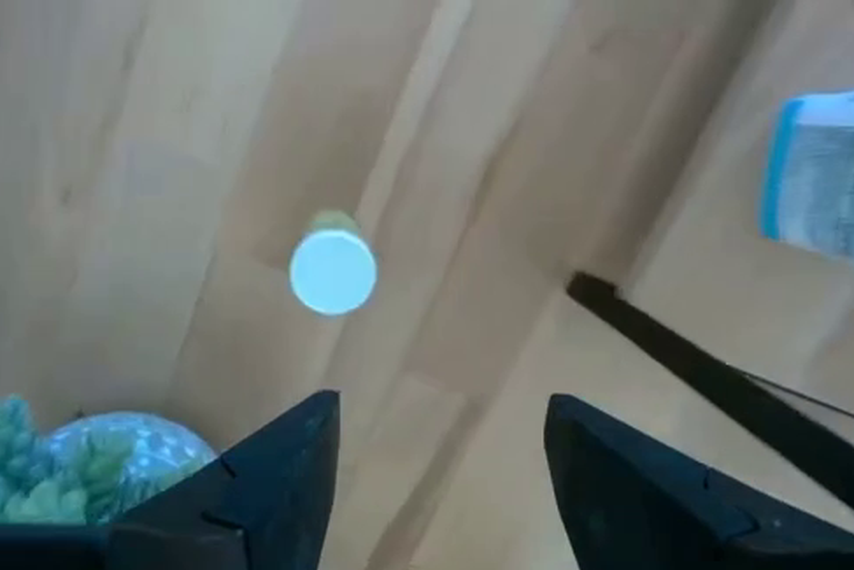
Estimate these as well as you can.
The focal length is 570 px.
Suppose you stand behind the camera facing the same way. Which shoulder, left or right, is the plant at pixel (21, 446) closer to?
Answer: Left.
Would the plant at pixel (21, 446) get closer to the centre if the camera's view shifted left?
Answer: Yes.
